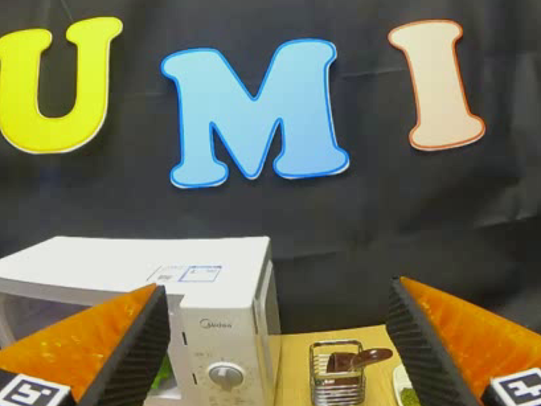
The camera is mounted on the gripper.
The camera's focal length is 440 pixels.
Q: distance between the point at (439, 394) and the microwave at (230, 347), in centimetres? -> 38.4 centimetres.
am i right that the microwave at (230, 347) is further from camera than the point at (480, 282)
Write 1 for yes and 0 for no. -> 0
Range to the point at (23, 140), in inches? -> 30.8 inches.
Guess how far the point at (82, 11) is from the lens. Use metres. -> 0.763 metres.
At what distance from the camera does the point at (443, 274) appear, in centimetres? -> 82.5 centimetres.
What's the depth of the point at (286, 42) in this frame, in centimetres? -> 78.1 centimetres.
